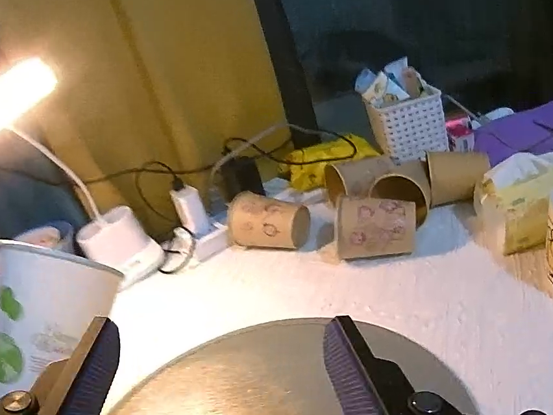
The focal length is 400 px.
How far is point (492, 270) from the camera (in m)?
0.323
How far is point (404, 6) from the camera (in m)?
0.682
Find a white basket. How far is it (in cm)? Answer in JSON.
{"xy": [412, 127], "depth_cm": 48.9}
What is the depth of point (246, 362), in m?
0.345
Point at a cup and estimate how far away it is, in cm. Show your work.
Location: (257, 221)
Opposite edges: (228, 214), (308, 234)
Size in the image = √((308 − 228)² + (234 − 214)²) = 82 px
Actual size ≈ 10.3 cm
Depth = focal length × actual size / size in the image = 400 × 10.3 / 82 = 50.2 cm
